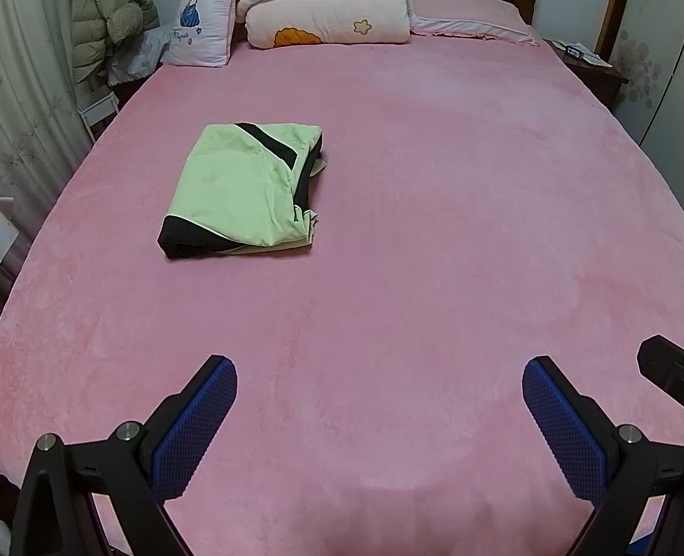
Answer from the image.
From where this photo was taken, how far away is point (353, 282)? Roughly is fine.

About 20 in.

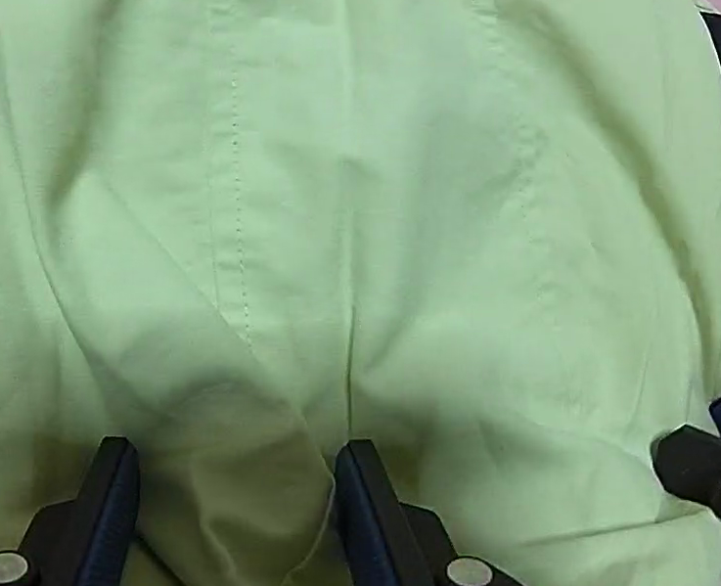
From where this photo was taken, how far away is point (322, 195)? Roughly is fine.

About 5 in.

